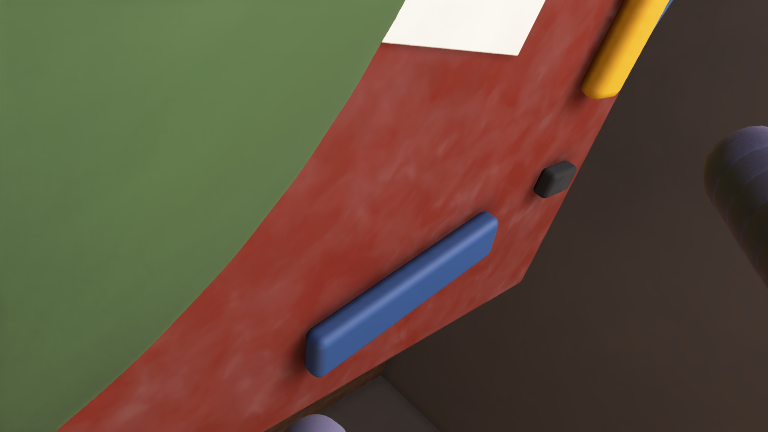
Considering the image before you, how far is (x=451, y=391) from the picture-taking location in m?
2.725

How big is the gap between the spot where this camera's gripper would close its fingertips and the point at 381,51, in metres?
0.299

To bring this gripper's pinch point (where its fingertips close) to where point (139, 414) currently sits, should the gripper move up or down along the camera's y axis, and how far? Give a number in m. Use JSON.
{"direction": "down", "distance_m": 0.126}

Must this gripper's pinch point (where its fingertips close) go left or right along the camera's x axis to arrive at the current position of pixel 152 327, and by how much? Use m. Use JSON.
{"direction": "left", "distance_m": 0.022}

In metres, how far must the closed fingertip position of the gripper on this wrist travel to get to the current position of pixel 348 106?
0.300

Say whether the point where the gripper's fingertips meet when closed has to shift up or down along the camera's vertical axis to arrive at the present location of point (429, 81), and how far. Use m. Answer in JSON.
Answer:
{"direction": "up", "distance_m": 0.088}

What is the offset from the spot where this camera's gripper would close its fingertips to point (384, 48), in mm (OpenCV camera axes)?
(-2, -97, 284)

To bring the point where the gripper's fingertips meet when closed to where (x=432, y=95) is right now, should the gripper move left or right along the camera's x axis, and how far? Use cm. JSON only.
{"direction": "right", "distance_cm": 3.0}

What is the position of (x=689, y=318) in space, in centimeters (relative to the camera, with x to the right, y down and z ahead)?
(85.4, 28.6, 204.1)

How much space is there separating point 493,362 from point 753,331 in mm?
885

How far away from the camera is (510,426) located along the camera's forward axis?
8.447 feet

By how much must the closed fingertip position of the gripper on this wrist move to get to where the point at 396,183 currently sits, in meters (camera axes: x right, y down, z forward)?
(0.006, -0.023, 0.388)

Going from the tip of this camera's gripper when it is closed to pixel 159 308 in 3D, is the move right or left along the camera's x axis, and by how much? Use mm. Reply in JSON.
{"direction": "left", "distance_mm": 21}

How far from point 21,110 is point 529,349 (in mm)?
2494

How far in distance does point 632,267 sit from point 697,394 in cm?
40.0

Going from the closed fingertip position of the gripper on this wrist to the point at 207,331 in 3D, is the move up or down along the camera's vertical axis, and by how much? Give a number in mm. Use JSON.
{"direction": "down", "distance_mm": 74}

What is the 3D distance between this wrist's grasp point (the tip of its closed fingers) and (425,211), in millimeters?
451

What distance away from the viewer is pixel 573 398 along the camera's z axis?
236.7cm

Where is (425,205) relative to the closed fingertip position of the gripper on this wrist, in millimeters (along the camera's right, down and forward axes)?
(30, -8, 444)

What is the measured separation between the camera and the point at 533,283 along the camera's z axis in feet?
7.746
